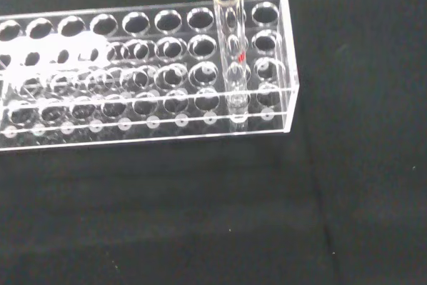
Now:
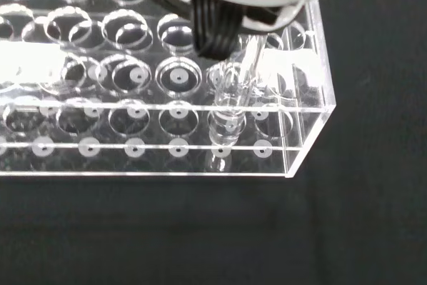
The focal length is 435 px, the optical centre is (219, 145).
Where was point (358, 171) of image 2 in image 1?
[338, 123]
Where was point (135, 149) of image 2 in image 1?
[182, 121]
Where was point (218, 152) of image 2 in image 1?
[238, 118]
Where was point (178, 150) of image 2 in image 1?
[210, 120]
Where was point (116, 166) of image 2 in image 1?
[171, 133]
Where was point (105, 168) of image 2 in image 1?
[164, 135]
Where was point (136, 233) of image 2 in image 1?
[187, 175]
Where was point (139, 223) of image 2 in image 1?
[189, 168]
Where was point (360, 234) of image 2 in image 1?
[339, 166]
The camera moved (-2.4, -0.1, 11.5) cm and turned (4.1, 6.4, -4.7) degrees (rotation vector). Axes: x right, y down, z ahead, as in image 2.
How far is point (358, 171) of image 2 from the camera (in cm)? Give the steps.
Match in image 1: (338, 123)
Lens distortion: small
With the camera's turn undone = (338, 123) rotated by (-4.1, -6.4, 4.7) degrees = (287, 162)
Parallax in x = 287 - 358 = -71 px
Pixels from centre = 287 - 219 = 68 px
Depth = (focal length × move right - pixels from centre × move ahead) / parallax = (435 × (-2.4) - 68 × 11.5) / (-71) = (-1044 - 782) / (-71) = -1826 / (-71) = 25.7 cm
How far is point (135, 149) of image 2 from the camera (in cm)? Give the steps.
Match in image 1: (182, 121)
Lens distortion: small
With the camera's turn undone = (182, 121) rotated by (-4.1, -6.4, 4.7) degrees = (133, 147)
Parallax in x = 133 - 135 = -2 px, too small to triangulate
Estimated depth ≈ 25.1 cm
